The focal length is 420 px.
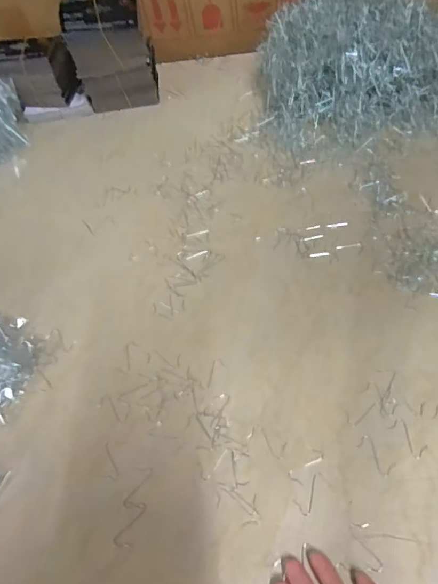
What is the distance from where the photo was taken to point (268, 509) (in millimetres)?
330

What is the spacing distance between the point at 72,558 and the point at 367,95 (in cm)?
60.8

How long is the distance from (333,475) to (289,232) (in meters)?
0.274

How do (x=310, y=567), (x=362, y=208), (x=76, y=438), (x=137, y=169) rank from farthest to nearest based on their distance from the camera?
1. (x=137, y=169)
2. (x=362, y=208)
3. (x=76, y=438)
4. (x=310, y=567)

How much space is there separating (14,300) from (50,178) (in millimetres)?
207

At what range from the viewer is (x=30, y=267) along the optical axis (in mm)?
517

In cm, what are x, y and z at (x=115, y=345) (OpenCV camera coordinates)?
(-10.5, 5.7, 44.0)

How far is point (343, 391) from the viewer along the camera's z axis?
15.04 inches

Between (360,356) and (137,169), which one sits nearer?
(360,356)

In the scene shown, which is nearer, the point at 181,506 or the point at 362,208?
the point at 181,506

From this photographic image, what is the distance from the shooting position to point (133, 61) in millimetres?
625

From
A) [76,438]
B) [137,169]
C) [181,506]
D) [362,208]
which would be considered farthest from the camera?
[137,169]

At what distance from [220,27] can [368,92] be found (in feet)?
0.982

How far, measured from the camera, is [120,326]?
0.452 m

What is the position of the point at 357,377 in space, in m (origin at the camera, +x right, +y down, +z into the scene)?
(0.131, 0.081, 0.388)

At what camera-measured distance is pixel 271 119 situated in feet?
2.039

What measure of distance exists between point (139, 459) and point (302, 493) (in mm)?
144

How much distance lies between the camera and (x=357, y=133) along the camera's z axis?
577 millimetres

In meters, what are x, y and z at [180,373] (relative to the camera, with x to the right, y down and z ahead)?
(-0.037, 0.080, 0.413)

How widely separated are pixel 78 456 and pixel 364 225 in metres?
0.387

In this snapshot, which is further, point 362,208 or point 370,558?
point 362,208

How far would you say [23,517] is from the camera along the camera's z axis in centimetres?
35.6

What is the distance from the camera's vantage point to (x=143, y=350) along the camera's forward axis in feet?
1.423
